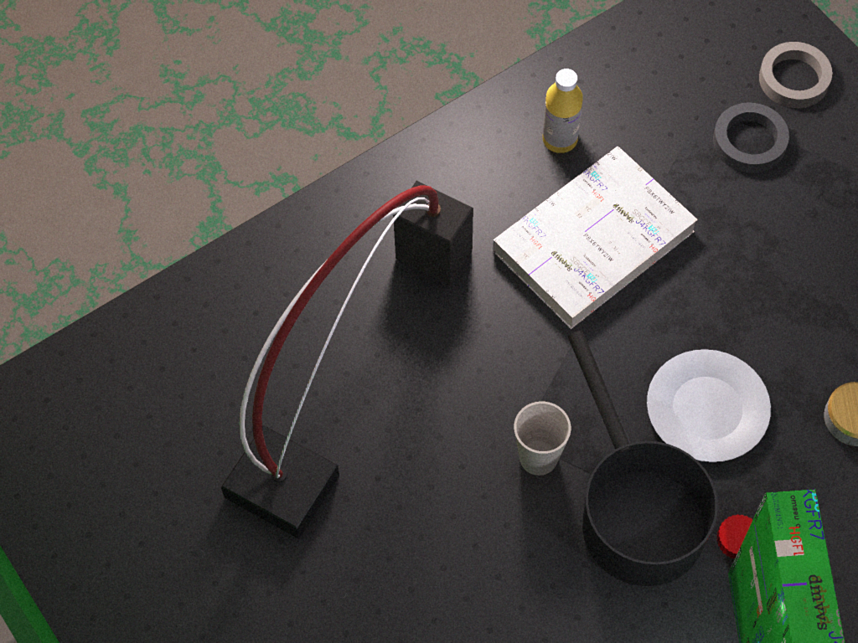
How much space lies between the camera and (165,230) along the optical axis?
3520 mm

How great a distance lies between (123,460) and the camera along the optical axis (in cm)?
228.5

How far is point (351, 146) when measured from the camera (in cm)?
361.3

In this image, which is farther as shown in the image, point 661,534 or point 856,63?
point 856,63

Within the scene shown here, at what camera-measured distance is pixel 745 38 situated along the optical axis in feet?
8.54

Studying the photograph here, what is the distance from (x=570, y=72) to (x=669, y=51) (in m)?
0.28

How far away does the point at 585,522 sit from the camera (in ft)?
7.17

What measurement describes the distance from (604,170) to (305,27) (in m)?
1.48

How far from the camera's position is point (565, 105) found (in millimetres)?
2404

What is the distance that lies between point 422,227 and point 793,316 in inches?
21.60

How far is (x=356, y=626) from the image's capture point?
2.17 m

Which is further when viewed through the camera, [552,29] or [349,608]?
[552,29]

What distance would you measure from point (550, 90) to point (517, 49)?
4.395 feet

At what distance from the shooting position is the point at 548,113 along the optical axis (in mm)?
2437

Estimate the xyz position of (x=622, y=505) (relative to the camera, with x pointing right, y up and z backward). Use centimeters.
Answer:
(26.1, -24.8, -224.2)

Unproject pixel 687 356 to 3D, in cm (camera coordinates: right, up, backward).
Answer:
(36.2, -4.9, -233.2)

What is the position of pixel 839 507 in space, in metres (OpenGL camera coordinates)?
(0.554, -0.251, -2.243)

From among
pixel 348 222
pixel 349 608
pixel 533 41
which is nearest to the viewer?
pixel 349 608

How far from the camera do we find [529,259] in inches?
93.81

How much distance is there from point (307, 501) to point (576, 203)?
23.56 inches

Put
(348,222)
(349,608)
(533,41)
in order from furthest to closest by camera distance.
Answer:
(533,41), (348,222), (349,608)

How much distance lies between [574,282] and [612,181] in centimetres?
18.0
